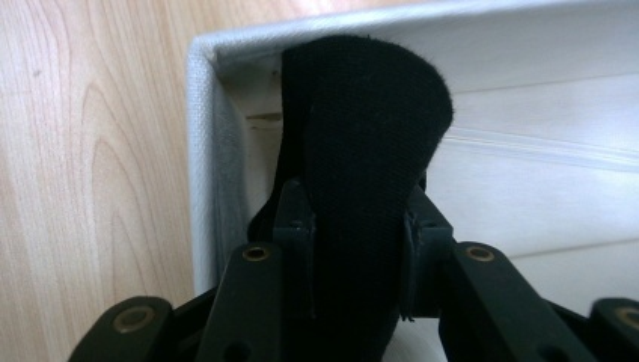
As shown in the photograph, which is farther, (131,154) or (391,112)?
(131,154)

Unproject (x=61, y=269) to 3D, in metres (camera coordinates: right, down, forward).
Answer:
(-0.134, 0.046, 0.169)

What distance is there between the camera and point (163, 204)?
0.569 feet

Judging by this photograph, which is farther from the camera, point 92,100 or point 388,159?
point 92,100

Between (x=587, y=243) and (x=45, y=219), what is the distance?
0.996 ft

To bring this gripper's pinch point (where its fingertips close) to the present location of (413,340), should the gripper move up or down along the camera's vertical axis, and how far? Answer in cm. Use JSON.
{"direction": "down", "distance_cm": 8.4}

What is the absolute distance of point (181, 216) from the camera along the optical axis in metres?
0.174

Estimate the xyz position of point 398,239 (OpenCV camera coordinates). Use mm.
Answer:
(20, 14, 81)

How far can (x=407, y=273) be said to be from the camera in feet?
0.251

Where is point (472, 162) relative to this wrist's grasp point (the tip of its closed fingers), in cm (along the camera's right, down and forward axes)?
(7.9, -1.7, 7.5)

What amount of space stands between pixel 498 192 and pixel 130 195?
20.4cm

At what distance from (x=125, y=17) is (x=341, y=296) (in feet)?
0.590

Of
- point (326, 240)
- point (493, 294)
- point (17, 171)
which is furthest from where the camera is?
point (17, 171)

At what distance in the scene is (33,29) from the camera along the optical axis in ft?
0.546

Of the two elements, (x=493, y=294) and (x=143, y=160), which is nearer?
(x=493, y=294)

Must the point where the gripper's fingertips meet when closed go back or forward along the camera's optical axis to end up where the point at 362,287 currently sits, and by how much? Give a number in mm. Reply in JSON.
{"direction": "back", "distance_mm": 30}

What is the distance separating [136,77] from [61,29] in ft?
0.144

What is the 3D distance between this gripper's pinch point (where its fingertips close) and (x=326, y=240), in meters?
0.032

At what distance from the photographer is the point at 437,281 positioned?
0.072m

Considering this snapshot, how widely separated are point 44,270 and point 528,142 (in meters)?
0.274

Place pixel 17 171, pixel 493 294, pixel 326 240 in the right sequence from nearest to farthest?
1. pixel 493 294
2. pixel 326 240
3. pixel 17 171

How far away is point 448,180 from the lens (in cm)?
18.6

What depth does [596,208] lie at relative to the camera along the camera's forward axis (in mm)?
195

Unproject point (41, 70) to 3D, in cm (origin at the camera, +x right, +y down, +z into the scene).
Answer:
(-14.2, -5.7, 16.7)

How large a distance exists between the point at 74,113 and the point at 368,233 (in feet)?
0.563

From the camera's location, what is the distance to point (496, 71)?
18.2 centimetres

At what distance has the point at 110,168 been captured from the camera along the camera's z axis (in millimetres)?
171
